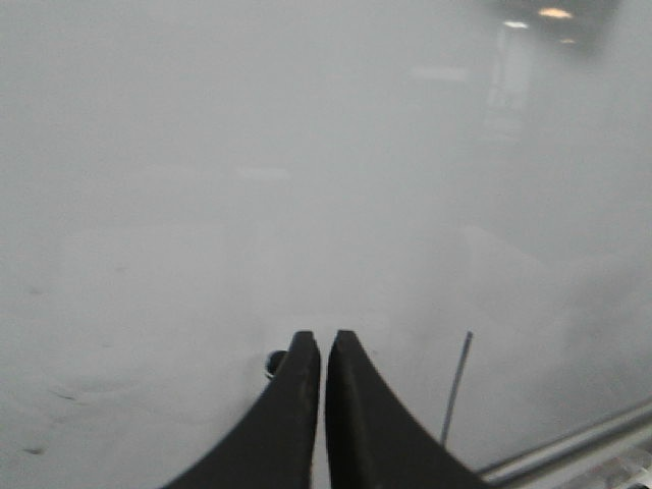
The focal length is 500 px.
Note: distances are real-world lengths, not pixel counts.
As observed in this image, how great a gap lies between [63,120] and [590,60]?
0.982 ft

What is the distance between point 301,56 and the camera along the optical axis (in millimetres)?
222

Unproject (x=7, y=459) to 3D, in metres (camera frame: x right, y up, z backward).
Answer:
(-0.131, -0.097, -0.208)

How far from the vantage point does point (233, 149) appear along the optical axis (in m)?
0.218

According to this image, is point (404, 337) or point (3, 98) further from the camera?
point (404, 337)

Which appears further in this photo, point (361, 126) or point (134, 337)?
point (361, 126)

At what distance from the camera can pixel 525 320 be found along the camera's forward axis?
366 millimetres

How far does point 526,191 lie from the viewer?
0.320 m

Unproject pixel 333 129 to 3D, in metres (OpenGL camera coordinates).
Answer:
(0.003, 0.045, -0.240)

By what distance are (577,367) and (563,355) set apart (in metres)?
0.032

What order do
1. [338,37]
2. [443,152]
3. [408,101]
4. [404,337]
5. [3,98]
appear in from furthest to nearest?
1. [404,337]
2. [443,152]
3. [408,101]
4. [338,37]
5. [3,98]

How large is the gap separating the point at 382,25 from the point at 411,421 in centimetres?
20.2

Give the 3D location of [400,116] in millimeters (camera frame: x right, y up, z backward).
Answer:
(38, 55, -257)

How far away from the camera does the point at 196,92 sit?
0.204 metres

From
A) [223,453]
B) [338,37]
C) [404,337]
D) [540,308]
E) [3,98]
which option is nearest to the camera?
[223,453]

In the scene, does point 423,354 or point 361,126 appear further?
point 423,354

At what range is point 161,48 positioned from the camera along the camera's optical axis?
192 millimetres

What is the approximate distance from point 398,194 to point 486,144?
0.216 ft

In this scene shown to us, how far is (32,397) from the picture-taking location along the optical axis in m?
0.206

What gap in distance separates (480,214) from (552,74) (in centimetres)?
9.4

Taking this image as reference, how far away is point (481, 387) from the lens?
36.5 cm

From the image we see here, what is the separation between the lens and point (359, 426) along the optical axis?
0.076 metres
